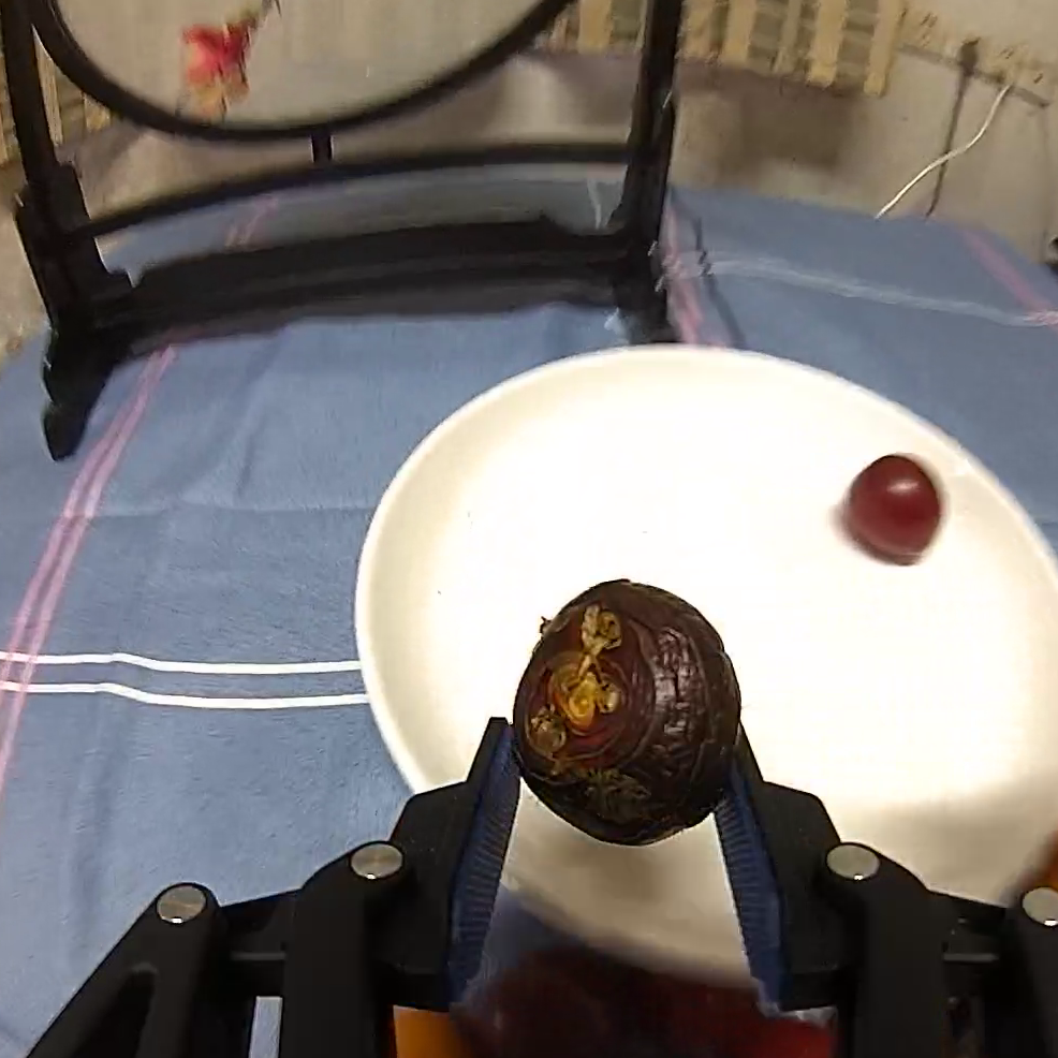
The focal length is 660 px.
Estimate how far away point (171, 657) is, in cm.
20.2
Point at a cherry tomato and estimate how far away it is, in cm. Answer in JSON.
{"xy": [892, 515], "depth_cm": 23.3}
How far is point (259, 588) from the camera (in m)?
0.226
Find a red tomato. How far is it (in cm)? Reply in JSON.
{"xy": [695, 1019], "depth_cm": 14.3}
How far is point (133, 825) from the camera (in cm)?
16.1
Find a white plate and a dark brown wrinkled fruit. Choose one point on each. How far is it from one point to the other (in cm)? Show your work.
White plate: at (928, 694), depth ≈ 21.7 cm
Dark brown wrinkled fruit: at (630, 694), depth ≈ 10.4 cm
Difference across the image ≈ 11.4 cm
Depth difference = 21.7 - 10.4 = 11.3 cm
Distance = √(difference across the image² + depth difference²) = √(11.4² + 11.3²) = 16.1 cm
